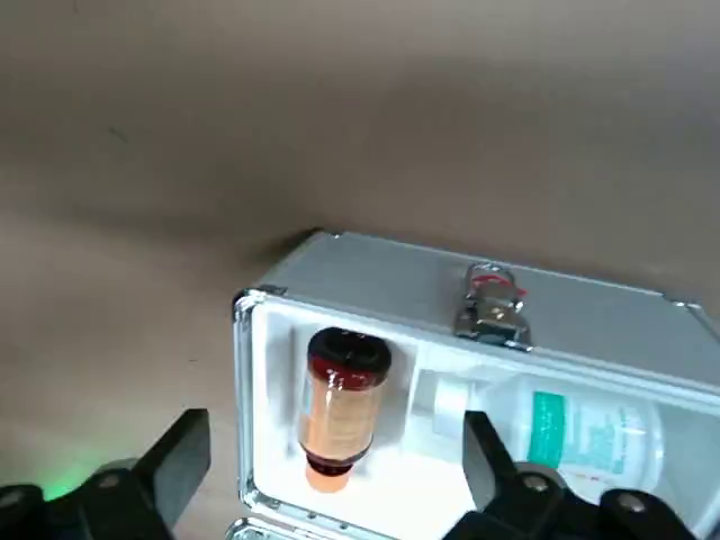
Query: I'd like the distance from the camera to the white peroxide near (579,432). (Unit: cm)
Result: About 19.3 cm.
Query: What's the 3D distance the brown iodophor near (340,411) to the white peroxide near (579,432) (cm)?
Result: About 11.2 cm.
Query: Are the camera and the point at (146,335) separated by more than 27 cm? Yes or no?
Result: Yes.
